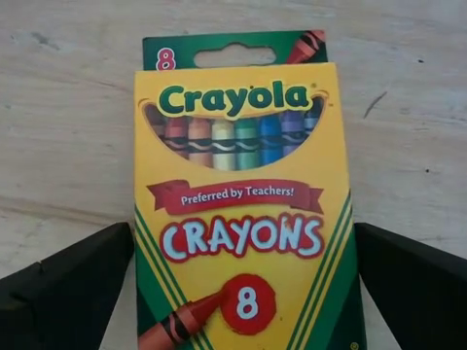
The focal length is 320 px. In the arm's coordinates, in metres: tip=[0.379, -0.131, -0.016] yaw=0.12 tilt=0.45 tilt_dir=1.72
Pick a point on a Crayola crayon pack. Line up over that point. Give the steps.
Crayola crayon pack: at (246, 271)
Going straight down, the gripper lands at: (240, 233)
Gap right in the picture ≈ 0.002 m
Gap up in the picture ≈ -0.011 m
Picture right, in the arm's axes = (cos(yaw), sin(yaw)) = (cos(0.12), sin(0.12)) = (0.993, 0.120)
Picture up, in the arm's axes = (-sin(yaw), cos(yaw)) = (-0.120, 0.993)
Move = gap right × picture right + gap up × picture up = 0.002 × (0.993, 0.120) + (-0.011) × (-0.120, 0.993) = (0.003, -0.011) m
Goal = tip + move = (0.379, -0.131) + (0.003, -0.011) = (0.382, -0.142) m
Length of the move = √(0.003² + (-0.011)²) = 0.011 m
Lined up to begin with (within 0.02 m)? 0.011 < 0.02, so yes
